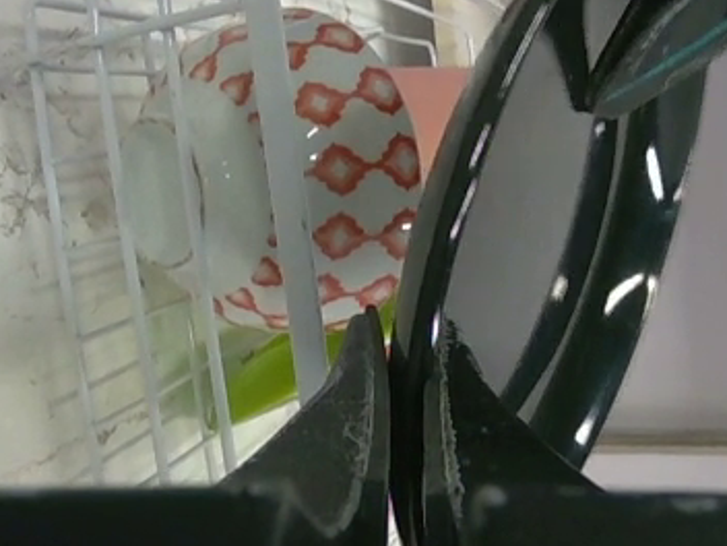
I want to know how far the surface at (242, 400) is from the camera. (in cm) Digits only. -> 36.4
Can you tell how much farther the camera is from the surface at (666, 1) than from the surface at (447, 274) (cm)? Digits only. -> 4.3
Which would the camera see as farther away: the surface at (471, 9) or the surface at (197, 255)? -> surface at (471, 9)
